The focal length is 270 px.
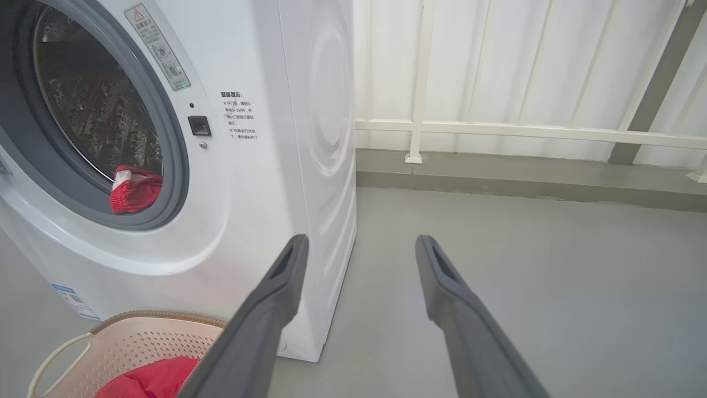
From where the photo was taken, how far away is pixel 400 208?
963mm

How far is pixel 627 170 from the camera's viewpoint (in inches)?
40.72

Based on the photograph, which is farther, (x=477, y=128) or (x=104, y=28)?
(x=477, y=128)

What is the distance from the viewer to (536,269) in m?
0.704

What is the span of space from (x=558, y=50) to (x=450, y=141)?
0.481 meters

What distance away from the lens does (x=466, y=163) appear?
111.9 centimetres

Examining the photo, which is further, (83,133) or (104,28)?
(83,133)

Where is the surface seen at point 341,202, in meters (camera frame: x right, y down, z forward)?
(-0.026, 0.011, 0.583)

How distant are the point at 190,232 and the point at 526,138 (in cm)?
125.8

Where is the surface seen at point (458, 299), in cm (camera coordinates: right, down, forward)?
(2.9, 2.8, 7.5)

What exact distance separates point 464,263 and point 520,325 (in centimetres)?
19.6

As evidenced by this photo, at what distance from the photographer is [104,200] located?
440 mm

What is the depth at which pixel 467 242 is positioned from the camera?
2.634 feet

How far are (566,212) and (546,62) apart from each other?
0.532 m

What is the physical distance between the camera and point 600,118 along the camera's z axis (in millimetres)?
970

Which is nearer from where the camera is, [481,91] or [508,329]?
[508,329]

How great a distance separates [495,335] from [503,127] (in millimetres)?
1139

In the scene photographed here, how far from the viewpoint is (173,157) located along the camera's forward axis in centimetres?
32.8

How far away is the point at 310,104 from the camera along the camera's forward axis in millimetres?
353

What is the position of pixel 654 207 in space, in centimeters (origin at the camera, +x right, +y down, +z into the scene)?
(106.7, 3.6, 89.6)

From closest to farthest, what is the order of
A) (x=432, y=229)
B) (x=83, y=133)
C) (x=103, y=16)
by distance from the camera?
(x=103, y=16) → (x=83, y=133) → (x=432, y=229)

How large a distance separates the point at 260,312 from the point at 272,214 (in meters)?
0.267

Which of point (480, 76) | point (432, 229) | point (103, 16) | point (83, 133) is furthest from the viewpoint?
point (480, 76)
